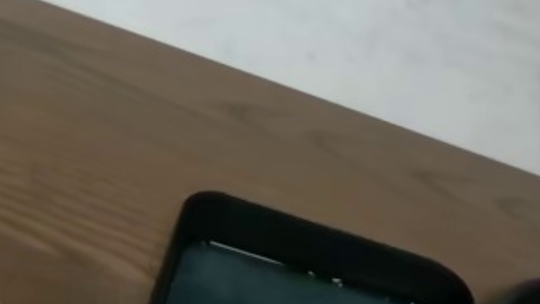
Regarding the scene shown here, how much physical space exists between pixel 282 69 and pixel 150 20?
0.513ft

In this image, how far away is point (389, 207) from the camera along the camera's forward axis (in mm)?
477

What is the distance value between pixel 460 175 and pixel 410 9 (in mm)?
181

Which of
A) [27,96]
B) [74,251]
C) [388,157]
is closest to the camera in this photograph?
[74,251]

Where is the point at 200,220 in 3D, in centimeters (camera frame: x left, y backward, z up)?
(4.4, -34.2, -4.3)

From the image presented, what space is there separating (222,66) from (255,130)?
129 millimetres

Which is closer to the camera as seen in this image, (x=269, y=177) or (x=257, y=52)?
(x=269, y=177)

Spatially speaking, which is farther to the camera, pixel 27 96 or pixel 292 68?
pixel 292 68

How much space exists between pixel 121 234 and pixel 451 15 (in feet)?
1.347

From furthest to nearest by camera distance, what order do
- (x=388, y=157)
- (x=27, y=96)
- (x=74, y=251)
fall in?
1. (x=388, y=157)
2. (x=27, y=96)
3. (x=74, y=251)

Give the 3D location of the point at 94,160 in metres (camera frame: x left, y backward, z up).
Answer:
(0.129, -0.396, -0.006)

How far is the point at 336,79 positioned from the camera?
613 millimetres

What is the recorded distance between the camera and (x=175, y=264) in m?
0.324

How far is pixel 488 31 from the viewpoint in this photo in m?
0.573

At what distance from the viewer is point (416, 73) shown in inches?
23.68

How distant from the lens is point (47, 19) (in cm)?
56.6

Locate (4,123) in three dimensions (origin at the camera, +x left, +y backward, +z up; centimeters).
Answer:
(19.7, -39.6, 2.1)

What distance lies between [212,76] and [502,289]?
1.123 ft

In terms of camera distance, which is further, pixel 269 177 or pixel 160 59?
pixel 160 59

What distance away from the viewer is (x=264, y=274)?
0.345 m

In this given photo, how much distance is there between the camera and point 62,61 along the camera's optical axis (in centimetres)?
50.2

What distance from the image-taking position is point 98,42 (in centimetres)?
55.6

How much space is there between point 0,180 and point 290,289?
19.9 cm
